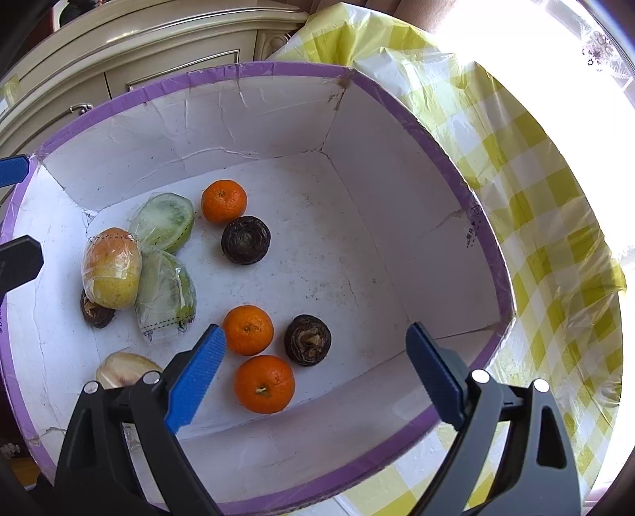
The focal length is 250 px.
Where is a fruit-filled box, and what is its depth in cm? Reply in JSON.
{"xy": [371, 237], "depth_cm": 24.4}
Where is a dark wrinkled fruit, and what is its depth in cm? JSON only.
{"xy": [307, 337], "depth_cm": 17.6}
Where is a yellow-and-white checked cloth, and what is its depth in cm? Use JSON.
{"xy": [503, 178], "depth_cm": 30.7}
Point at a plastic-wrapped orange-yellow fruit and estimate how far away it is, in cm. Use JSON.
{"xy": [111, 266], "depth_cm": 12.6}
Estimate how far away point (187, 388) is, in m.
0.071
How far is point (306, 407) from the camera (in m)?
0.163
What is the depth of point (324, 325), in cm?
18.8
